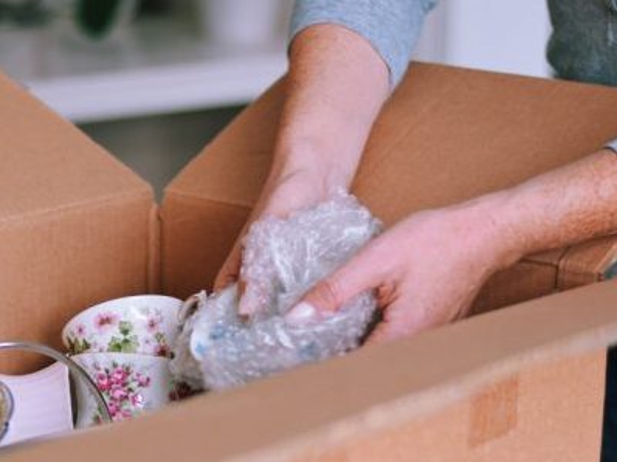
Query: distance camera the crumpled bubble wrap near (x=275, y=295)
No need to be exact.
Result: Around 1.7 metres
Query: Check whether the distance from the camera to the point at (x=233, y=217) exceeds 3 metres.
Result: No
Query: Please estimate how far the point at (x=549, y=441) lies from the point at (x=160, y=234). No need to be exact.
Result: Around 0.4 metres
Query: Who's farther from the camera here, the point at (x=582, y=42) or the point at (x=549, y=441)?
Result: The point at (x=582, y=42)
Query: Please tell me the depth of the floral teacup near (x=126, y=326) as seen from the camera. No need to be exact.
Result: Around 1.8 metres
